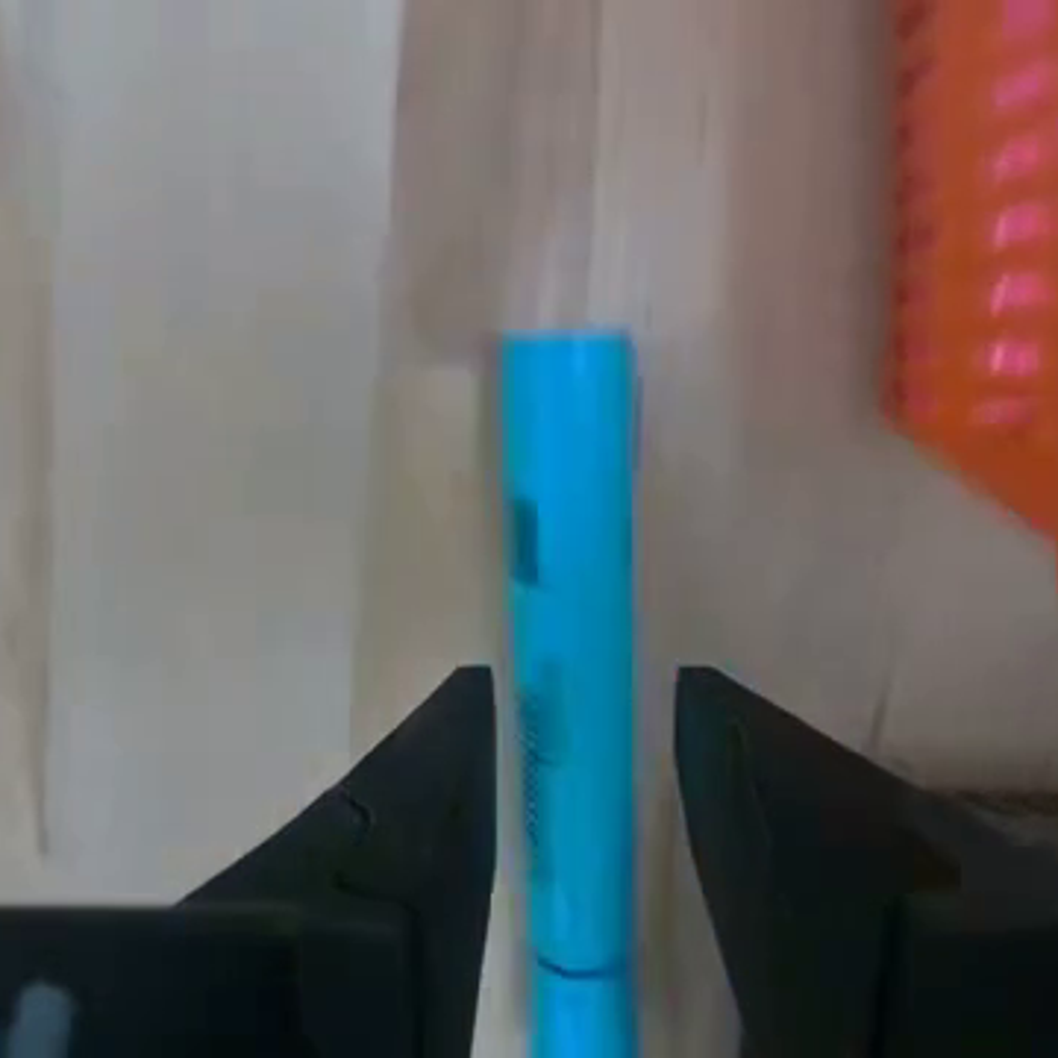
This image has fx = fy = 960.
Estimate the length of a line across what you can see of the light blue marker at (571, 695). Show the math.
True size ~ 1.6 cm
Opposite edges: (518, 695), (630, 695)
Apparent size = 630 - 518 = 112 px
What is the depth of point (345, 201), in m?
0.130
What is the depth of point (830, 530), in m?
0.149
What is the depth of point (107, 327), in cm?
12.9
